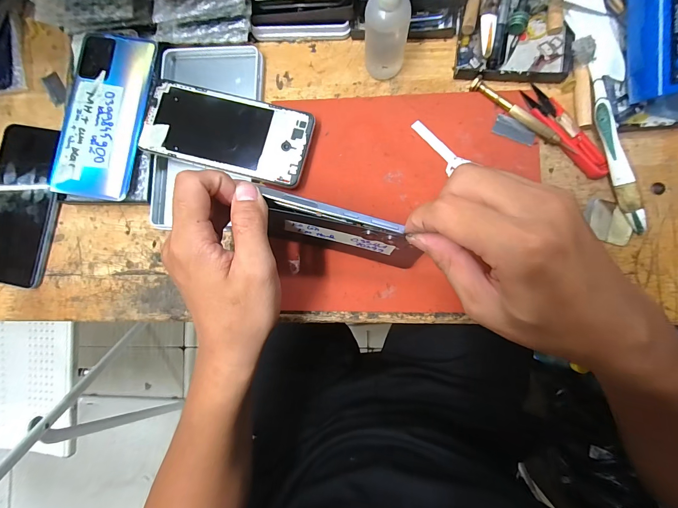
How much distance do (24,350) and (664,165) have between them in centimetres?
99.3

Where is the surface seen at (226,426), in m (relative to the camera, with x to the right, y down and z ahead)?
(-0.084, 0.129, 0.238)

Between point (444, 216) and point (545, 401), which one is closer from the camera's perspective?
point (444, 216)

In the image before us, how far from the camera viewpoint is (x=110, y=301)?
31.6 centimetres

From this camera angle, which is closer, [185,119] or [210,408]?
[210,408]

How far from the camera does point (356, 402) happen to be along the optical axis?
0.42 meters

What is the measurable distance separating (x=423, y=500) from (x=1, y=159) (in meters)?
0.52

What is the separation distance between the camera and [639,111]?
282 mm

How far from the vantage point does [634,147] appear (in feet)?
0.92

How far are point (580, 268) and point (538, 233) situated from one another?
0.099 ft

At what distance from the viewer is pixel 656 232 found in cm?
27.7

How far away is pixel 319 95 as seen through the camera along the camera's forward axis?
31.5cm

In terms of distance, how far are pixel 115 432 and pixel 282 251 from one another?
1144 millimetres

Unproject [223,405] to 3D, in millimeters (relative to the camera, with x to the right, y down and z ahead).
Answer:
(-83, 108, 229)

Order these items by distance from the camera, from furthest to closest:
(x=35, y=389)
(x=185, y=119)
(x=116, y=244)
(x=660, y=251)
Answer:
(x=35, y=389) → (x=185, y=119) → (x=116, y=244) → (x=660, y=251)

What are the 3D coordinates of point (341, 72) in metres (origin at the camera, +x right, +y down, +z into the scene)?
(0.003, -0.178, 0.314)

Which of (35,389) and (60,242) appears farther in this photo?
(35,389)

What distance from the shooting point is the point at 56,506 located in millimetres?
985

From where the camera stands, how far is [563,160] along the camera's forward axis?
0.29 m

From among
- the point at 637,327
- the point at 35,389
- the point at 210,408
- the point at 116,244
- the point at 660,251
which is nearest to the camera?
the point at 637,327

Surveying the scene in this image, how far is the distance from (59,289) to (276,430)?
0.933 ft

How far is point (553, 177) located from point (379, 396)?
319 mm

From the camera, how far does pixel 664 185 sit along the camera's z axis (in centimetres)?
27.9
